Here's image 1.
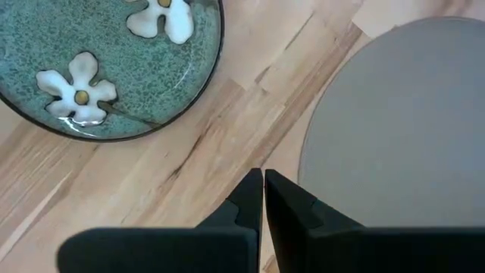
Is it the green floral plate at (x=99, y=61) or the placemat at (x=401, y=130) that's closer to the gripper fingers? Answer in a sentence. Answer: Out of the green floral plate at (x=99, y=61) and the placemat at (x=401, y=130), the TCP is closer to the green floral plate.
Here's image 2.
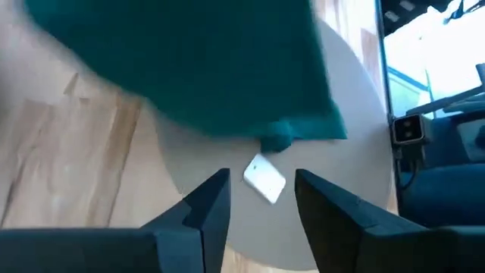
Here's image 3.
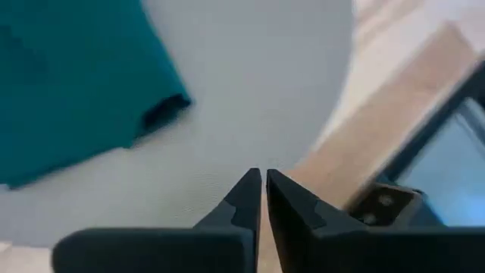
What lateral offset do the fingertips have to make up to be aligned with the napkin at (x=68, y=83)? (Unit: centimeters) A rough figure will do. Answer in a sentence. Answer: Relative to the jaws, the side-to-side position of the napkin at (x=68, y=83) is 12 cm left.
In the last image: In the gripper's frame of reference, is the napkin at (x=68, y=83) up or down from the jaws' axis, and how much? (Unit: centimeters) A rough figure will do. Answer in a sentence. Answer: For the arm to point straight at the napkin at (x=68, y=83), its up/down shift in the gripper's own frame is 4 cm up.
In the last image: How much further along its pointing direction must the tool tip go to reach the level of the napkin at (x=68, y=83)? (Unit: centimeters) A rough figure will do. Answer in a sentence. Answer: The gripper's remaining advance to be level with the napkin at (x=68, y=83) is 6 cm.
